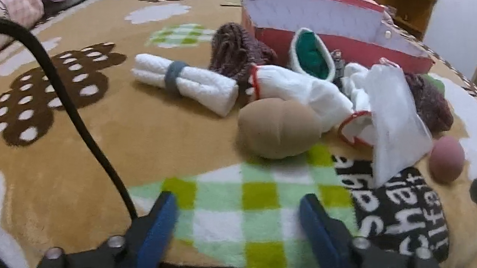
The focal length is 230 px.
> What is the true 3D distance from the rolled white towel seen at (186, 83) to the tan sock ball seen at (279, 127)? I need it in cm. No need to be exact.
9 centimetres
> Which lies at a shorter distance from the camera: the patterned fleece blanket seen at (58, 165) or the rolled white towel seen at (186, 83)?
the patterned fleece blanket
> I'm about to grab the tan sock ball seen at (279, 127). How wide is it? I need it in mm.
38 millimetres
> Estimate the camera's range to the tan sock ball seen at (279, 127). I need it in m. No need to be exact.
0.14 metres
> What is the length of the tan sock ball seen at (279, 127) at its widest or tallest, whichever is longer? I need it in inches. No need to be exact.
2 inches
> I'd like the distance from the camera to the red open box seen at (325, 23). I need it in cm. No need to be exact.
35 centimetres
